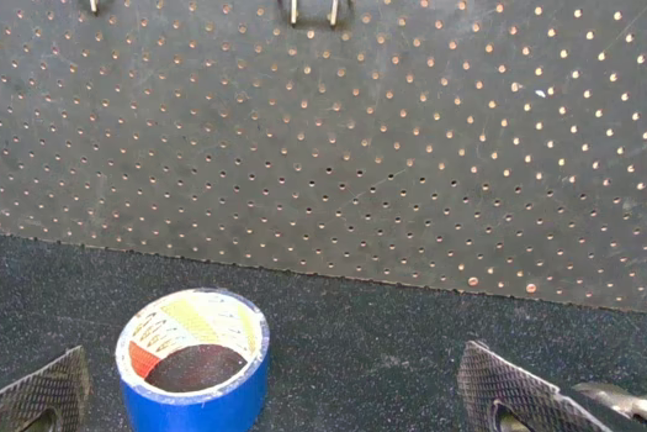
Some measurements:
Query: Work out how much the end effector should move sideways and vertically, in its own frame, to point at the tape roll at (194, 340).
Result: Go 6 centimetres to the left and 14 centimetres down.
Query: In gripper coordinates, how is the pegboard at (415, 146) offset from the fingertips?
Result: In gripper coordinates, the offset from the fingertips to the pegboard at (415, 146) is 11 centimetres to the right, 2 centimetres down and 24 centimetres forward.
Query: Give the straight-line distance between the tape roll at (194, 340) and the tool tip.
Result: It measures 22 centimetres.
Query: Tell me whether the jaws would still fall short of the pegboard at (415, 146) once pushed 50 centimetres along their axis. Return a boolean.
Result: False
